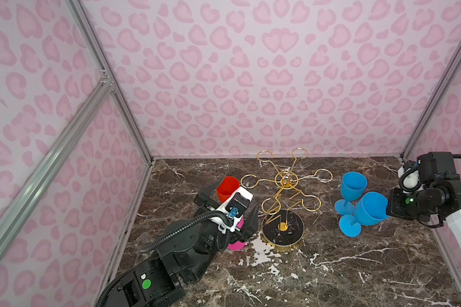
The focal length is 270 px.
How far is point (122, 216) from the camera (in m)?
1.072
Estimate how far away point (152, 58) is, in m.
0.919
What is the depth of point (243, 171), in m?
1.182
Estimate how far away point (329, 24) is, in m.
0.853
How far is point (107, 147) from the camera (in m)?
0.971
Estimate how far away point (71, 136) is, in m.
0.742
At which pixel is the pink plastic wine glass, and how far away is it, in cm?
(238, 245), 95.1 cm
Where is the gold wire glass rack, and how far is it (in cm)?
(281, 226), 96.7 cm
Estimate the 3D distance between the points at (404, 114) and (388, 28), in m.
0.368
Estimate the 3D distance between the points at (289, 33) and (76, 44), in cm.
65.1
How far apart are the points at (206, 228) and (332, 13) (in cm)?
76.2
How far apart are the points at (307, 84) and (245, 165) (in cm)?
43.0
